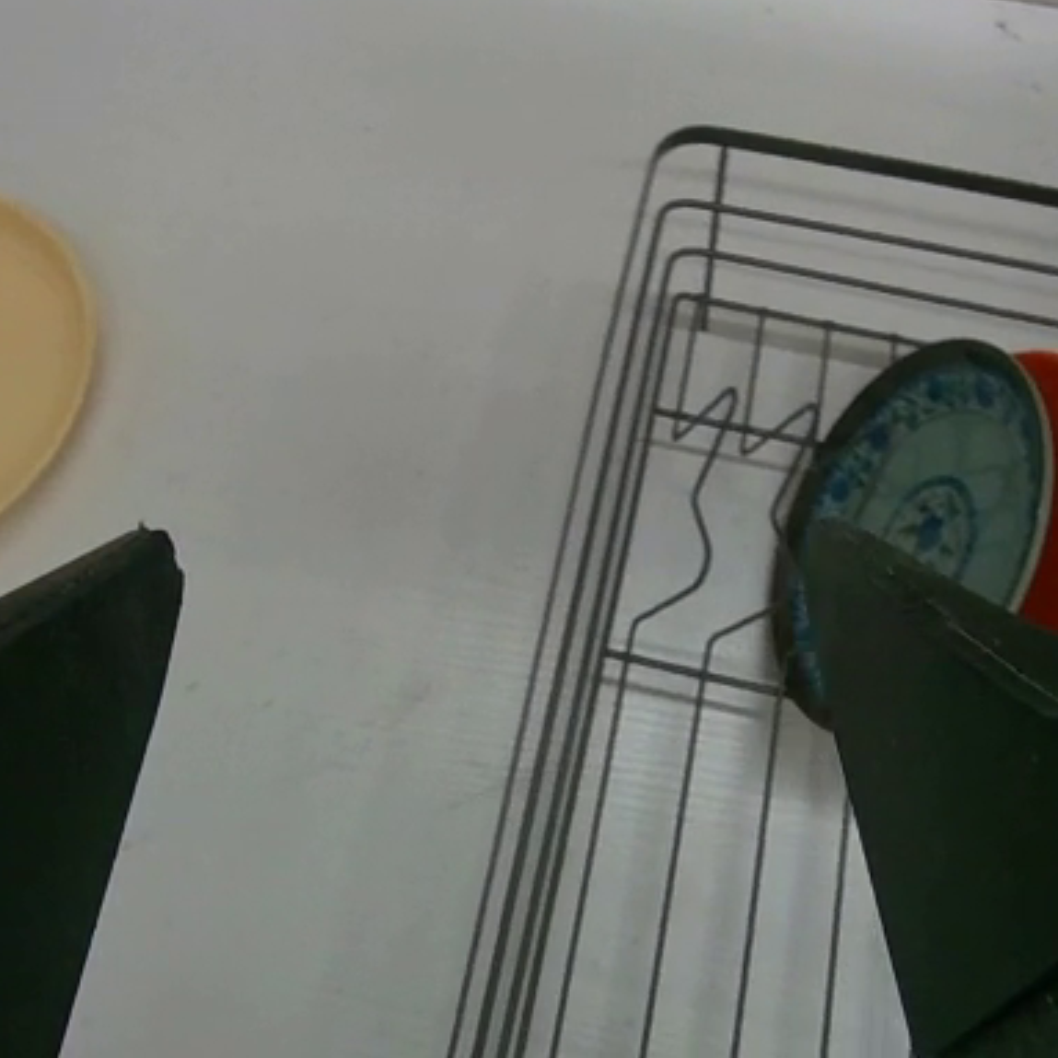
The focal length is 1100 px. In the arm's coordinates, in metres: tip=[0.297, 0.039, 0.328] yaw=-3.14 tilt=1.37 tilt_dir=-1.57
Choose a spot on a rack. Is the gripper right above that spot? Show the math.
Rack: pixel (678, 888)
Going straight down, the gripper lands at: (510, 837)
Error right in the image ≈ 0.063 m
Error up in the image ≈ -0.018 m
Image right, in the arm's axes = (cos(yaw), sin(yaw)) = (cos(-3.14), sin(-3.14)) = (-1.000, -0.002)
Image up, in the arm's axes = (-sin(yaw), cos(yaw)) = (0.002, -1.000)
Move = error right * image right + error up * image up = 0.063 * (-1.000, -0.002) + (-0.018) * (0.002, -1.000) = (-0.063, 0.018) m
Target = tip + move = (0.297, 0.039) + (-0.063, 0.018) = (0.234, 0.057) m
Distance to move = sqrt((-0.063)^2 + 0.018^2) = 0.066 m
Lined up (within 0.02 m)? 0.066 >= 0.02, so no
